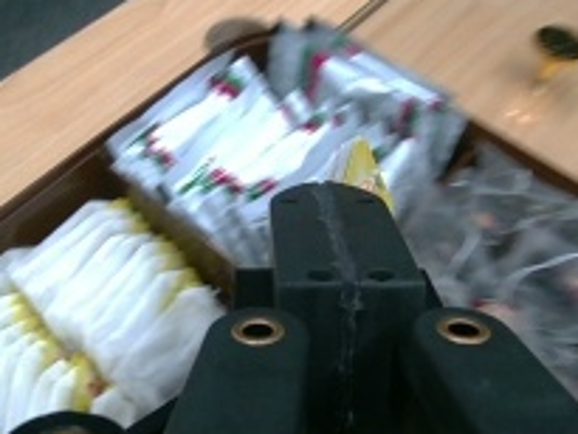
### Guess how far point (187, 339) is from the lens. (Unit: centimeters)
Roughly 25 centimeters

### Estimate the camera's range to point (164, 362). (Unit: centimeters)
Roughly 24 centimeters

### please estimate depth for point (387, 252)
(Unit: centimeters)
Roughly 10 centimeters

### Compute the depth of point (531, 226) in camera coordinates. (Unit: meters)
Roughly 0.26 meters

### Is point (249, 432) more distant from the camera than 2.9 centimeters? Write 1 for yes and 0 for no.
1

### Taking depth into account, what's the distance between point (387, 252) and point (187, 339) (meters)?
Roughly 0.17 meters

